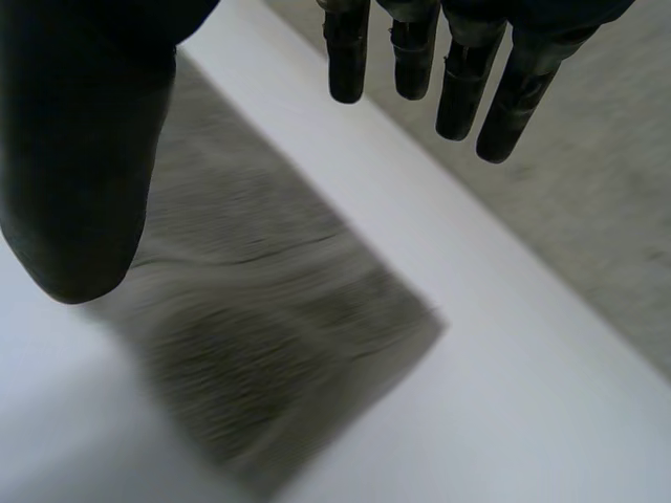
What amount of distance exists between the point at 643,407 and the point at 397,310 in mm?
331

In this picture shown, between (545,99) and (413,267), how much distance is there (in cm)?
34.8

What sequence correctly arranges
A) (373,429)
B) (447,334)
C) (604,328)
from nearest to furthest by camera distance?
(373,429)
(447,334)
(604,328)

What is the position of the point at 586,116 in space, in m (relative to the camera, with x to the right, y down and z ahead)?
(0.341, -0.176, 0.547)

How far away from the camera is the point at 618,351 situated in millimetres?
529

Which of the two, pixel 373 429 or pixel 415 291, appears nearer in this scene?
pixel 373 429

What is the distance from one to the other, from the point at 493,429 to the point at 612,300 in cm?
36.2

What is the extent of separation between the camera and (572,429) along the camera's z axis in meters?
0.374

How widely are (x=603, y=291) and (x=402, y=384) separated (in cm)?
41.8

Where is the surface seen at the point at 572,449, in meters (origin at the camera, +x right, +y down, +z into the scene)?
(0.210, 0.175, 0.355)

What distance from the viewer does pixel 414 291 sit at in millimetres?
395

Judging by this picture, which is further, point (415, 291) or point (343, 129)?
point (343, 129)

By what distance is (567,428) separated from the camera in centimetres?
37.1

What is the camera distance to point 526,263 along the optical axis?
1.893 feet

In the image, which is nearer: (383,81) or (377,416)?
(377,416)

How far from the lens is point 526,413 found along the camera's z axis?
0.356 m

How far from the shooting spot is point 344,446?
256mm

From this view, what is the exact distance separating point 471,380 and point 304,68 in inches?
20.95

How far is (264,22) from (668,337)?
78.7 centimetres

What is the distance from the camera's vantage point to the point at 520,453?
0.322 m

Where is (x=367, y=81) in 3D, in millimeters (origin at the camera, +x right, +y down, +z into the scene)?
(63, -295, 727)

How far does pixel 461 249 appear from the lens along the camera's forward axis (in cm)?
50.2

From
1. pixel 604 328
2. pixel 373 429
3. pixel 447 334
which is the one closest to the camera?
pixel 373 429
